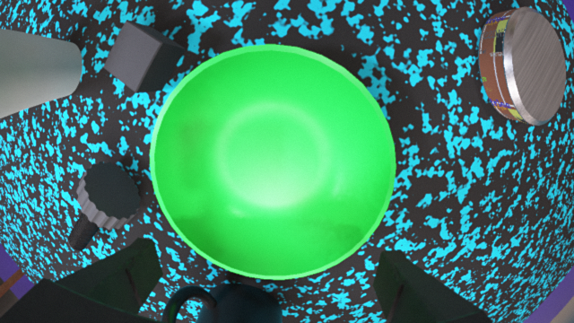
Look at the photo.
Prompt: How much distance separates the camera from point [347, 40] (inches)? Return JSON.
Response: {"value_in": 5.3}

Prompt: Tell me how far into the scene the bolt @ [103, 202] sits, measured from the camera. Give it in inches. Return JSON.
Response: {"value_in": 5.1}

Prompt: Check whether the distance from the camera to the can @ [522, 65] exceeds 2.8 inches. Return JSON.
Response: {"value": true}

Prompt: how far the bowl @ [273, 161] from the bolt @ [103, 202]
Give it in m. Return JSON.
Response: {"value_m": 0.117}

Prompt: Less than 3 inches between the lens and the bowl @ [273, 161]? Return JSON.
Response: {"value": false}

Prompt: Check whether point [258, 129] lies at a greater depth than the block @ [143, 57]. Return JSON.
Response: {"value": true}

